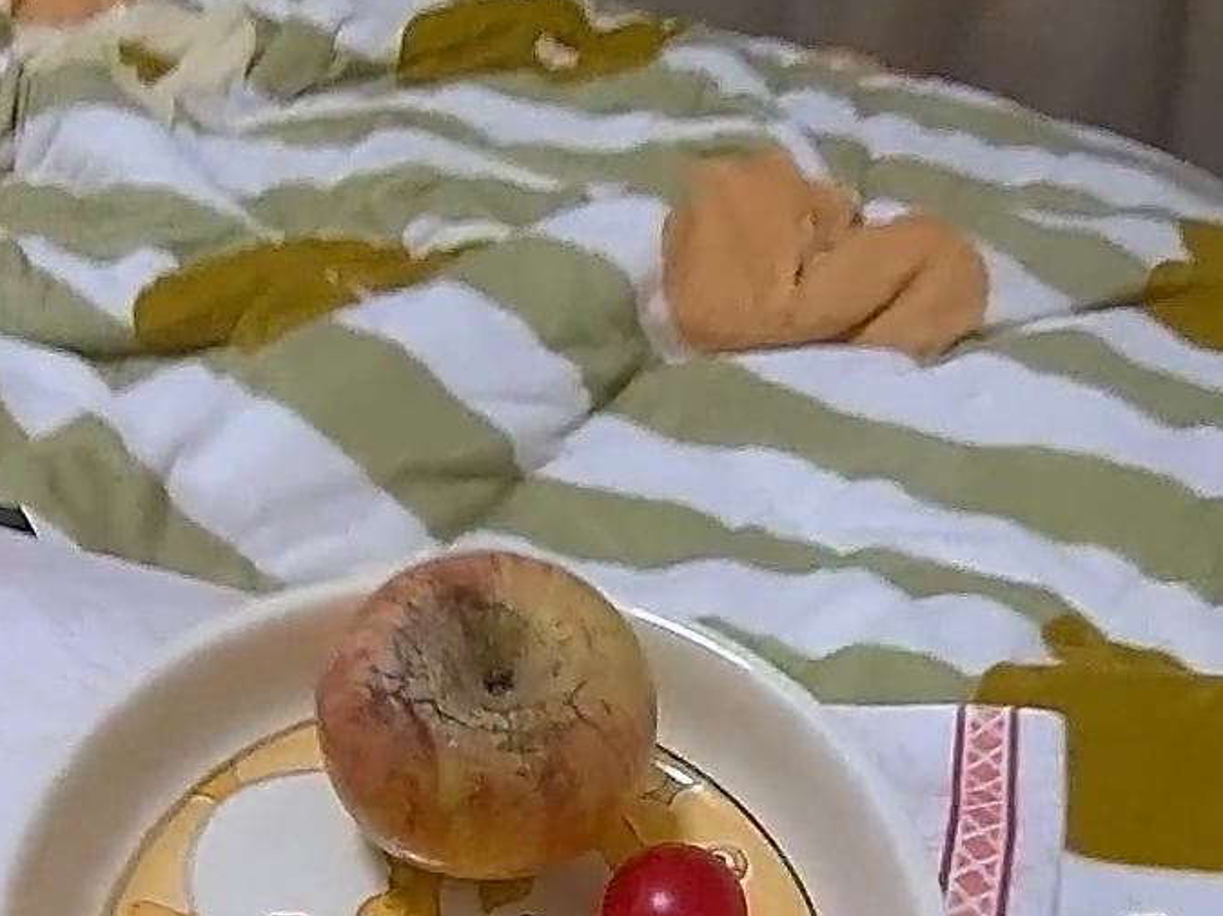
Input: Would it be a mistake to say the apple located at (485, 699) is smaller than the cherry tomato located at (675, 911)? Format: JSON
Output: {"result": "yes"}
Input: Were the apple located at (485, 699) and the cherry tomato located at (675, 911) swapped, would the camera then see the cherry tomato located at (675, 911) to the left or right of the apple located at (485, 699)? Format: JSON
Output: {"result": "left"}
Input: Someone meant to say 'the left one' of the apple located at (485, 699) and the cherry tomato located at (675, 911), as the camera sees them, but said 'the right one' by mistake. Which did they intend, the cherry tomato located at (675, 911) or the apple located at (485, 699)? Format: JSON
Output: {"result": "the apple"}
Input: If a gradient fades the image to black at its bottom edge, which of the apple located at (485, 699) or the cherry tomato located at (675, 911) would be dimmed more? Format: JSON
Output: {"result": "the cherry tomato"}
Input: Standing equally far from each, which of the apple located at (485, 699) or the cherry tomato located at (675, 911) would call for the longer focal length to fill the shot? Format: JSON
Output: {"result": "the cherry tomato"}
